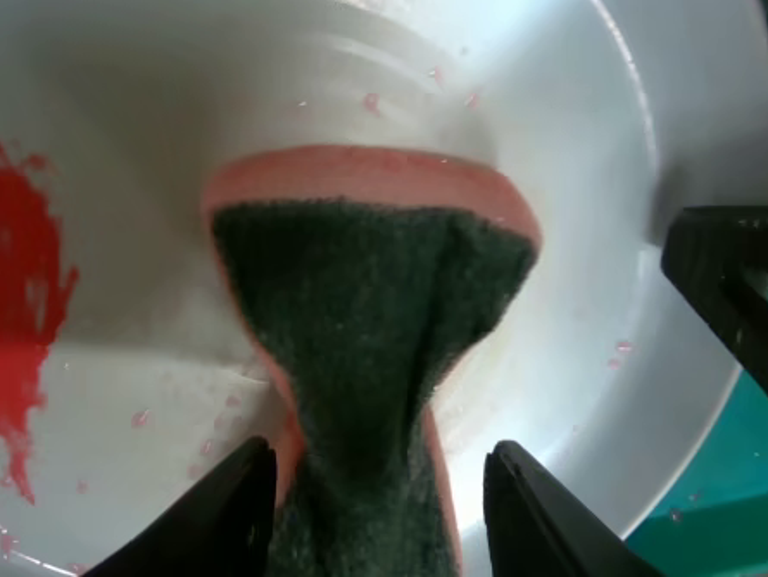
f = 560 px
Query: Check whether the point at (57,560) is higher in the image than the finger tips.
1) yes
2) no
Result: 2
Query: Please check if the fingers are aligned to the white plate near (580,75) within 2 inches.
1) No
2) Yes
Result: 1
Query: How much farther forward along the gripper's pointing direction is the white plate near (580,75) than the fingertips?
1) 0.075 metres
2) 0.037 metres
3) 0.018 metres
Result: 2
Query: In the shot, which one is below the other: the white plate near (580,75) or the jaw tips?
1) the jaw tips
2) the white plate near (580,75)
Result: 1
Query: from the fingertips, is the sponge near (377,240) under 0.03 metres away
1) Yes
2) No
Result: 2
